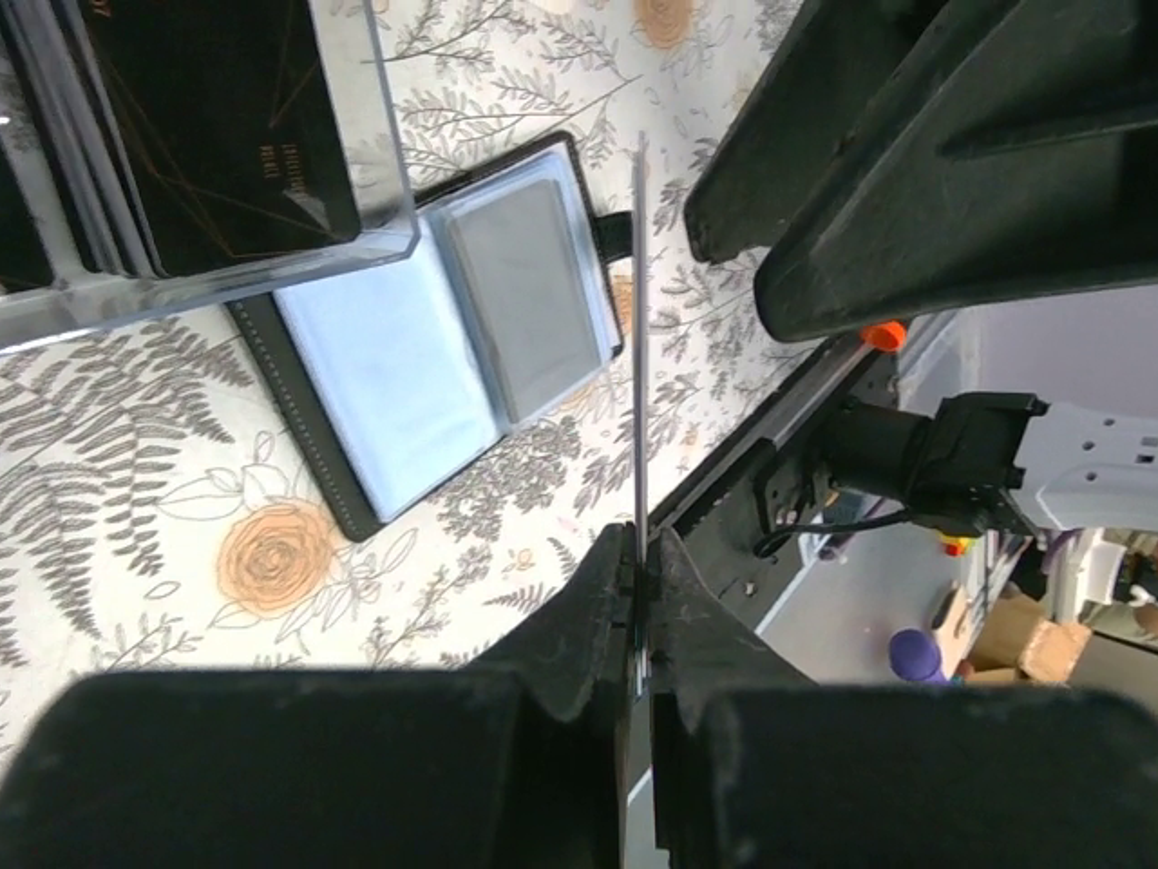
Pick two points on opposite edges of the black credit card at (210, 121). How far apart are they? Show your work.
Real span ≈ 5.2 cm
Edges: (124, 142), (328, 93)
Apparent span = √((328 − 124)² + (142 − 93)²) = 210 px
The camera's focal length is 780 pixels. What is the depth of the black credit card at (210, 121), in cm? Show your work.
Depth = focal length × real span / apparent span = 780 × 5.2 / 210 = 19.3 cm
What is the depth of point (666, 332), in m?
0.406
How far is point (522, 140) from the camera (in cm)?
30.9
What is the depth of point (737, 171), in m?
0.149
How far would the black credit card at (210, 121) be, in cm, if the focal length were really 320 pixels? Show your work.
Depth = focal length × real span / apparent span = 320 × 5.2 / 210 = 7.9 cm
